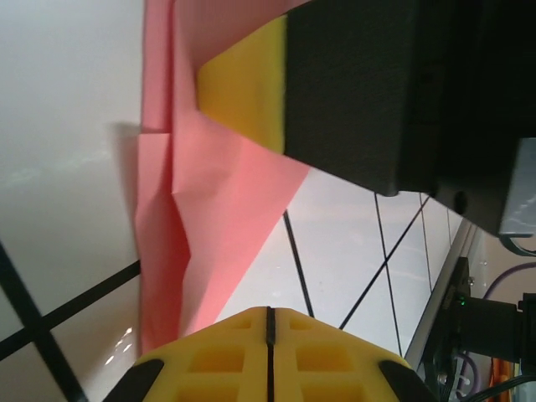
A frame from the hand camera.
Query: Looking at this wrist-camera photo, should the end effector go up or down to be pointed right at the pink sheet seen at (214, 192)? Reply in plain English.
Result: In the picture, up.
Query: How far sideways must you move the gripper to be aligned with the pink sheet seen at (214, 192) (m)? Reply in plain English.
Result: Roughly 0.02 m left.
Query: Checking: how far is the pink sheet seen at (214, 192) from my camera right now (m)? Reply in plain English.
Result: It's about 0.12 m away.
